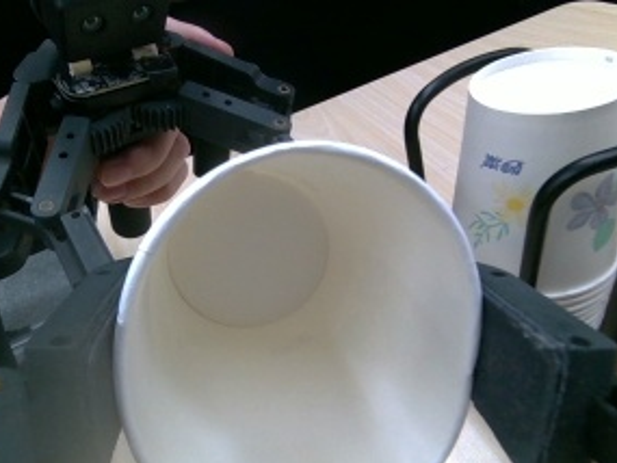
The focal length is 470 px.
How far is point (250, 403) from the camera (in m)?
0.11
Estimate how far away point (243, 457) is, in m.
0.09
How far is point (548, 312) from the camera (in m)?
0.08
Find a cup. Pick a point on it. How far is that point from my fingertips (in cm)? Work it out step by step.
Where the fingertips would meet: pixel (289, 286), depth ≈ 11.2 cm
Cup: pixel (293, 347), depth ≈ 13.6 cm
Forward = object depth - fingertip depth = 13.6 - 11.2 = 2.4 cm
Right of the fingertips ≈ 0.3 cm
Down from the fingertips ≈ 1.9 cm
Straight-line distance = √(forward² + right² + down²) = √(2.4² + 0.3² + 1.9²) = 3.1 cm
